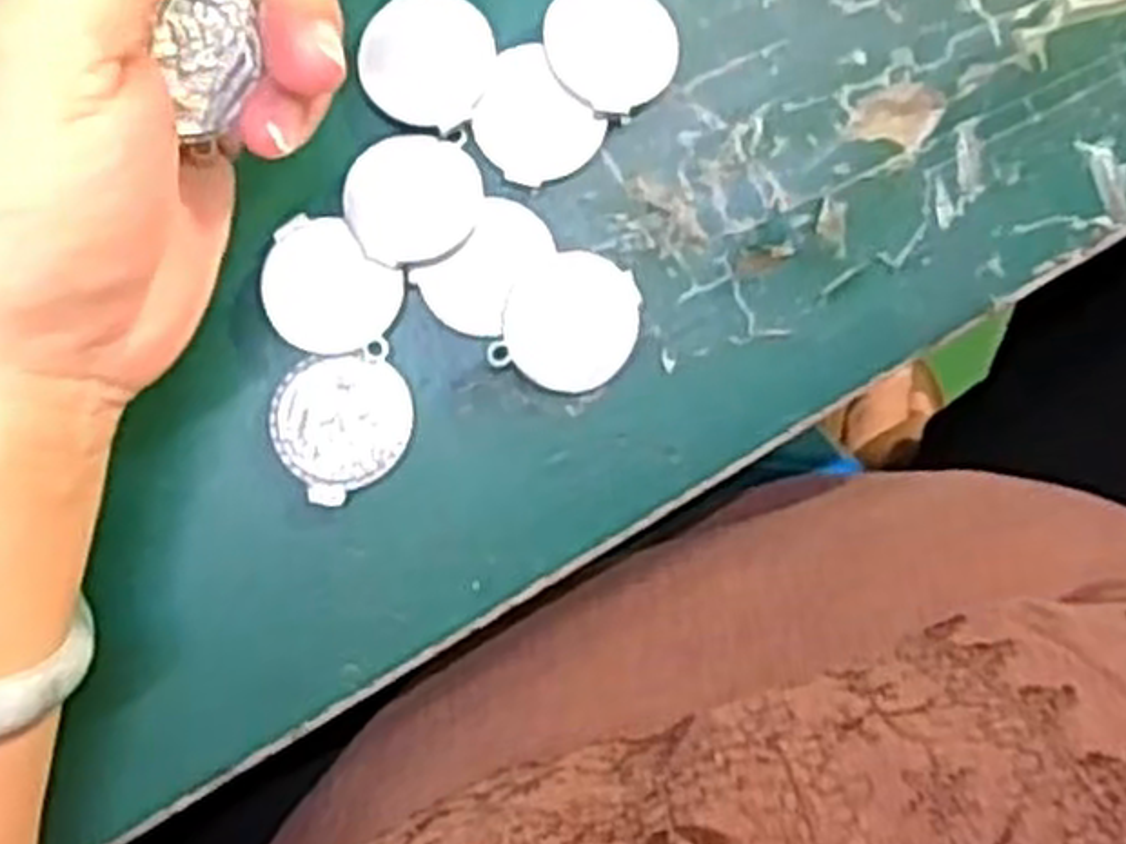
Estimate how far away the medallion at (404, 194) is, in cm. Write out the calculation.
Edge pixels: (341, 202), (483, 202)
Real size ≈ 3.1 cm
Size in pixels = 483 - 341 = 142 px
Focal length ≈ 1310 px
Depth = focal length · real size / size in pixels = 1310 · 3.1 / 142 = 28.6 cm
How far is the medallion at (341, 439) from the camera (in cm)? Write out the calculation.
Edge pixels: (337, 356), (337, 507)
Real size ≈ 3.2 cm
Size in pixels = 507 - 356 = 151 px
Depth = focal length · real size / size in pixels = 1310 · 3.2 / 151 = 27.8 cm
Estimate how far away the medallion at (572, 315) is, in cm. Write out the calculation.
Edge pixels: (571, 251), (571, 397)
Real size ≈ 3.2 cm
Size in pixels = 397 - 251 = 146 px
Depth = focal length · real size / size in pixels = 1310 · 3.2 / 146 = 28.7 cm
